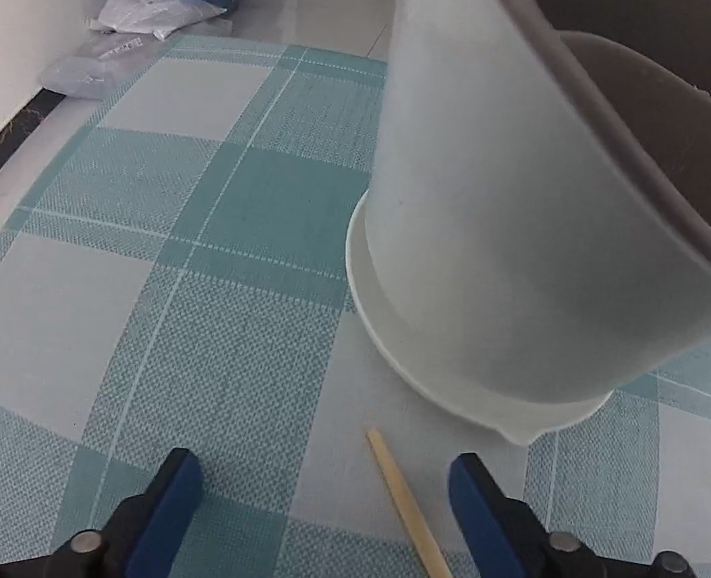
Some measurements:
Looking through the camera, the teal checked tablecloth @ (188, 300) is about 13.9 centimeters away.
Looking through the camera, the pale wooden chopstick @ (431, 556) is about 10.4 centimeters away.
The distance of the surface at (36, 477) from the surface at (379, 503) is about 11.5 centimeters.
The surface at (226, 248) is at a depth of 15.2 centimeters.
